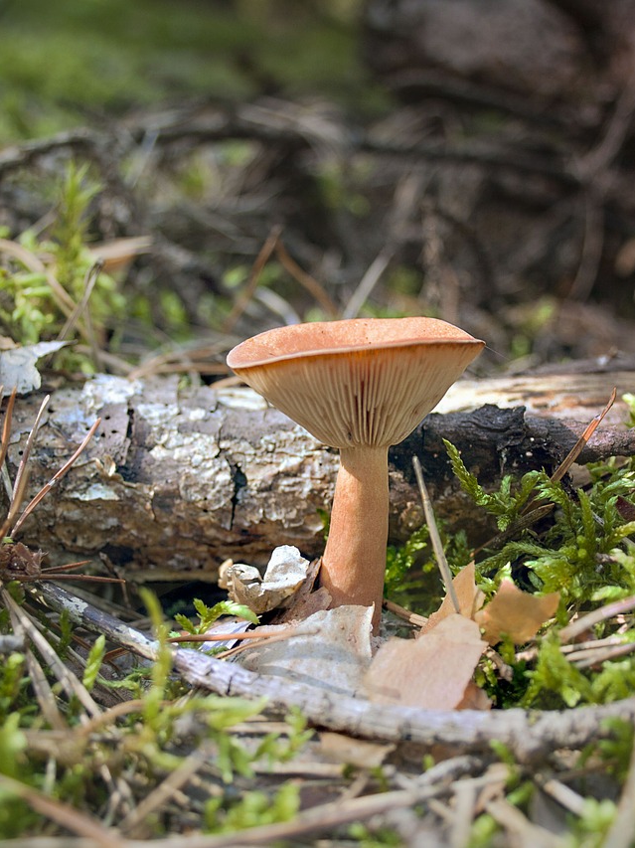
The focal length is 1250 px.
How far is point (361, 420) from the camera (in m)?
0.251
